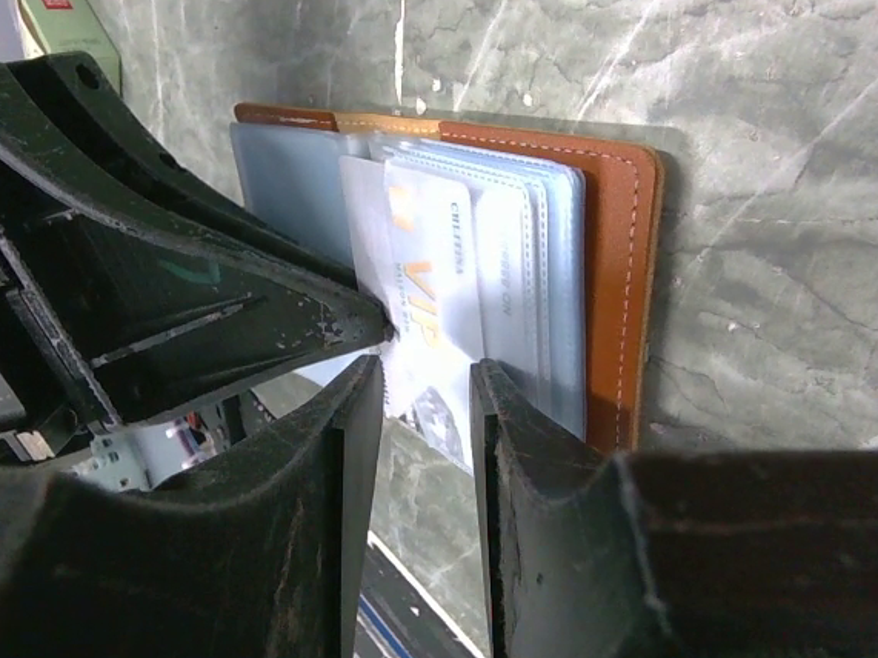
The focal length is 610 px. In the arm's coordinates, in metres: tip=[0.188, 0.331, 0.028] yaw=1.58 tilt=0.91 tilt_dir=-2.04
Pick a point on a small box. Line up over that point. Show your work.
Small box: pixel (57, 19)
Spot straight below the gripper: (462, 351)
Offset right in the image ~ -0.298 m
Offset up in the image ~ 0.061 m
Image right, in the arm's axes = (cos(yaw), sin(yaw)) = (cos(1.58), sin(1.58)) = (-0.009, 1.000)
Image up, in the arm's axes = (-sin(yaw), cos(yaw)) = (-1.000, -0.009)
Move = offset right * image right + offset up * image up = -0.298 * (-0.009, 1.000) + 0.061 * (-1.000, -0.009) = (-0.058, -0.299) m
Goal = tip + move = (0.188, 0.331) + (-0.058, -0.299) = (0.130, 0.032) m
Length of the move = sqrt((-0.058)**2 + (-0.299)**2) = 0.305 m
Lined up to begin with (within 0.02 m)? 0.305 >= 0.02, so no
